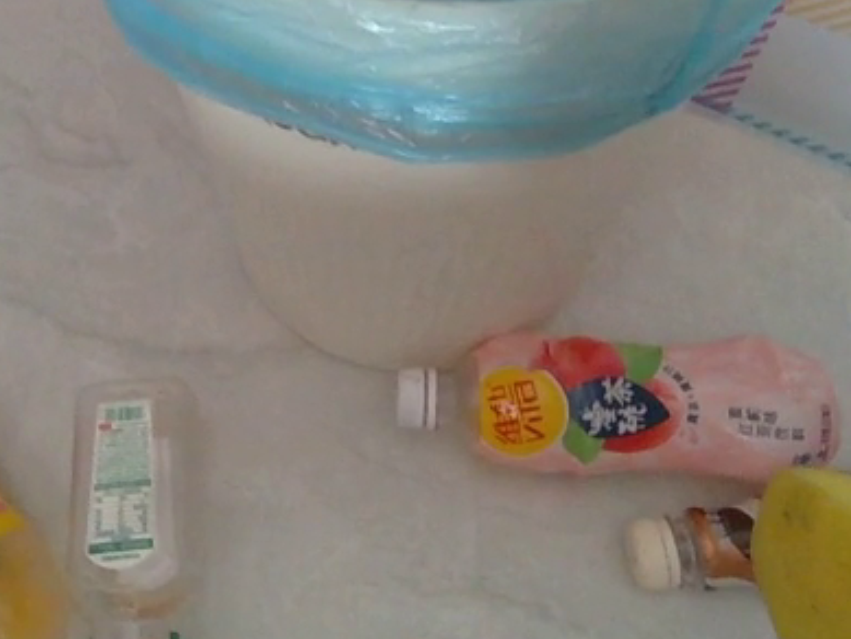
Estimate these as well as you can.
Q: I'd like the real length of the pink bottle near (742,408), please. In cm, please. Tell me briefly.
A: Approximately 20.5 centimetres.
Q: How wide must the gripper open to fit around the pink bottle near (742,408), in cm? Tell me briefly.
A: Around 5.9 centimetres across.
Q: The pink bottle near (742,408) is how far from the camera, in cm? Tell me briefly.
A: Roughly 40.4 centimetres from the viewpoint.
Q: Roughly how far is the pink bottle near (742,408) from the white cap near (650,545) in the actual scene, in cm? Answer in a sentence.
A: They're about 7.8 centimetres apart.
